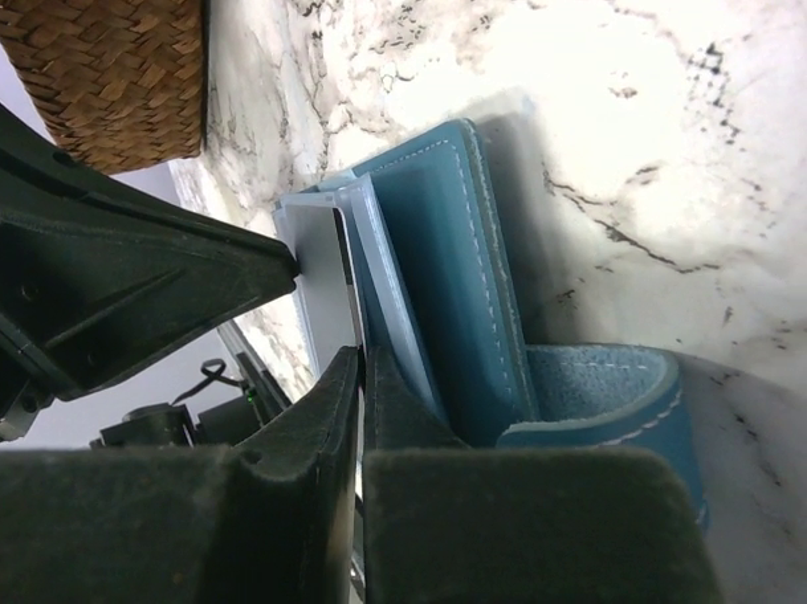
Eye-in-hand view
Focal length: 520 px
Query: How far must the end effector move forward until its tips are level with the woven basket near 102,41 in cm?
Result: Approximately 14.1 cm
Query: Lateral offset, tool tip to the woven basket near 102,41 in cm?
Result: 11.4 cm left
